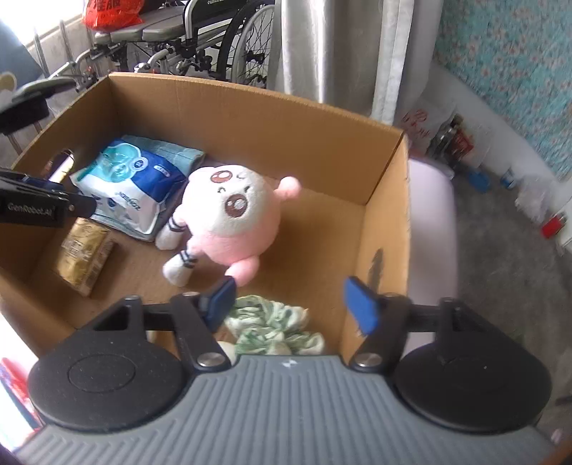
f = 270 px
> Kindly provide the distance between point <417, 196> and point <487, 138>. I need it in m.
about 1.227 metres
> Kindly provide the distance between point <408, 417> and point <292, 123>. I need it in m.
about 0.258 metres
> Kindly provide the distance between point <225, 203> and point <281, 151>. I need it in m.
about 0.110 metres
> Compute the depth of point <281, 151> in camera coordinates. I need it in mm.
about 285 millimetres
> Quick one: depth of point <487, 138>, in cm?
about 110.1 centimetres
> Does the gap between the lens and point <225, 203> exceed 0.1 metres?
yes
